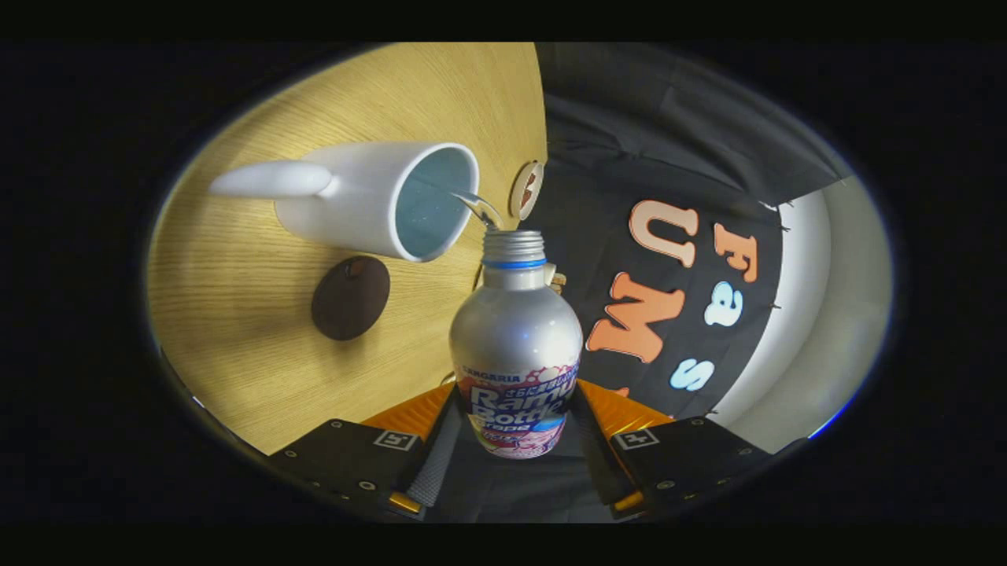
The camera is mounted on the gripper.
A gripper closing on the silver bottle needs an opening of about 6 cm.
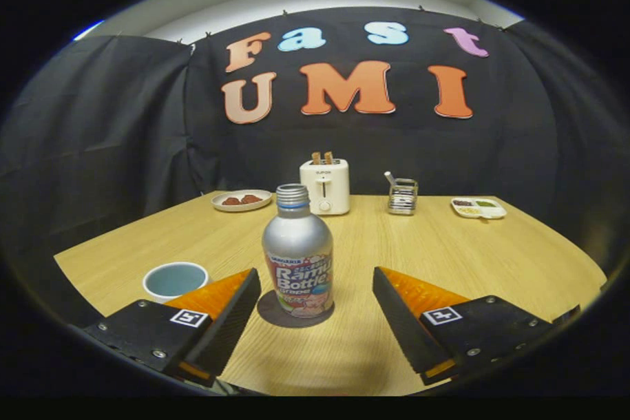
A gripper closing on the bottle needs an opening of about 7 cm.
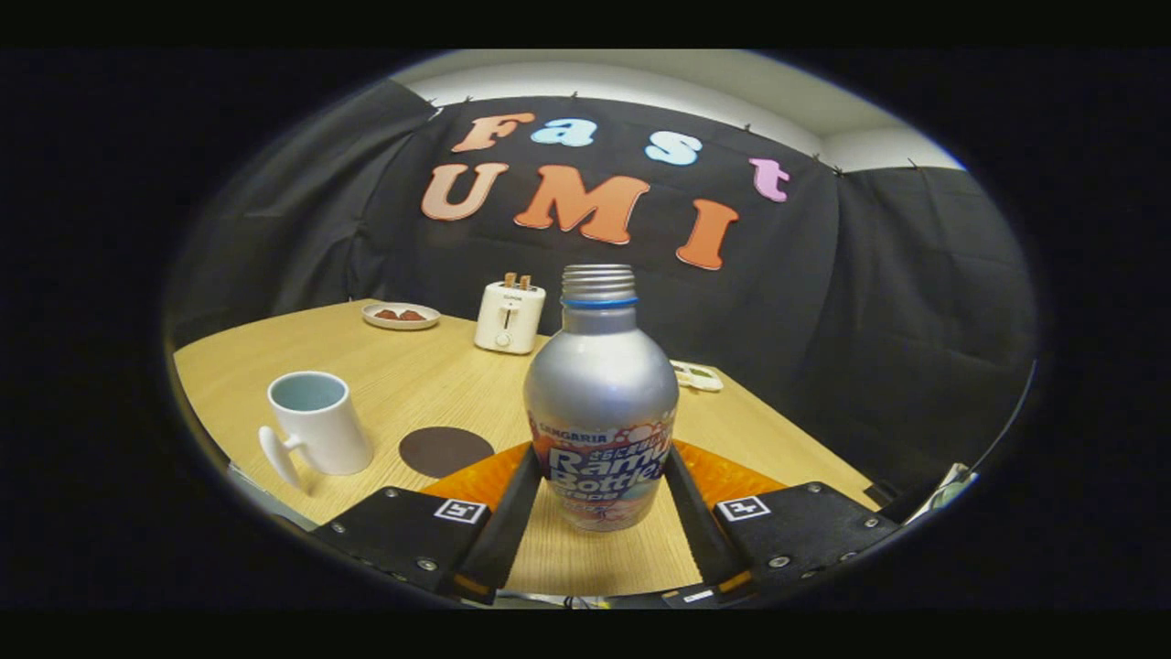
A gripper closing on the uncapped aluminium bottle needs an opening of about 6 cm.
